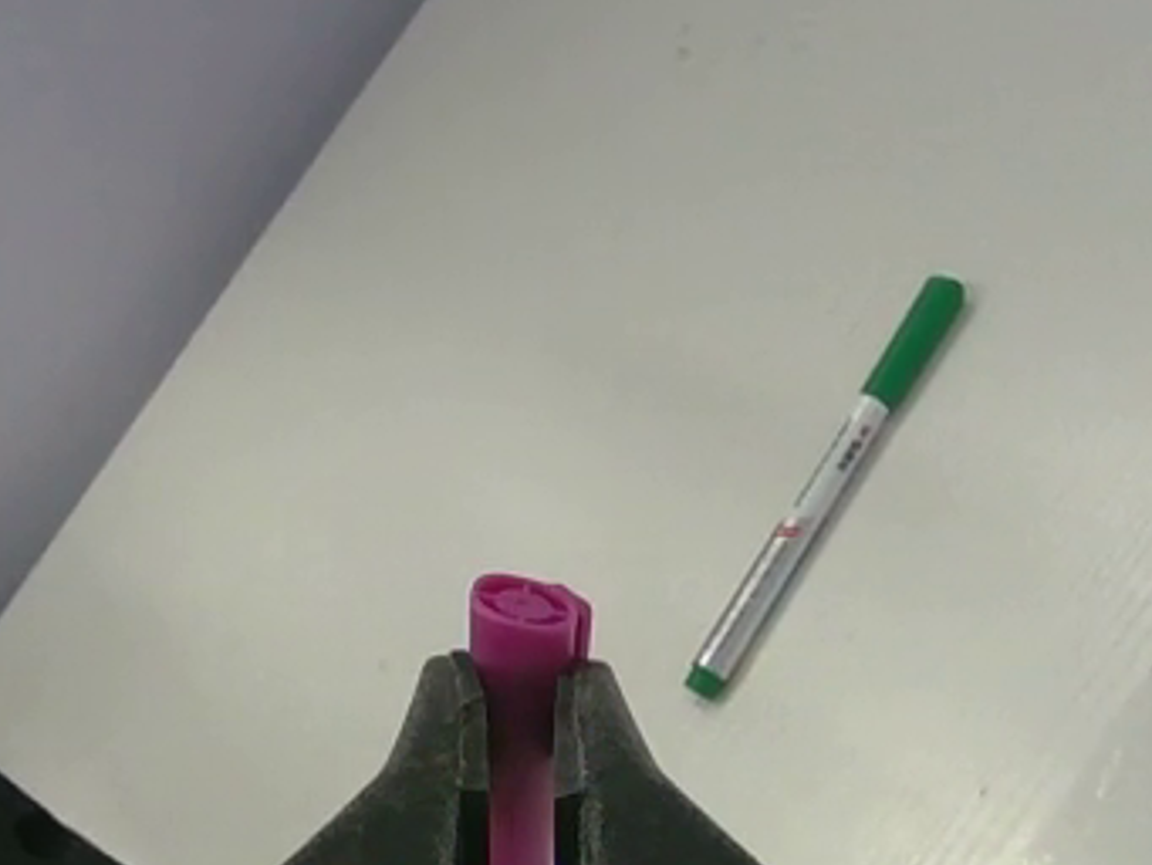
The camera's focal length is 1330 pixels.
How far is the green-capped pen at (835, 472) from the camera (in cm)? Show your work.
Physical span ≈ 14.2 cm
Endpoints: (699, 695), (954, 280)
Span in pixels = √((954 − 699)² + (695 − 280)²) = 487 px
Distance from the camera = focal length × physical span / span in pixels = 1330 × 14.2 / 487 = 38.8 cm
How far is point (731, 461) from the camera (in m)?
0.42
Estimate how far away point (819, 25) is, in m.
0.49
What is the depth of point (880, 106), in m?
0.45
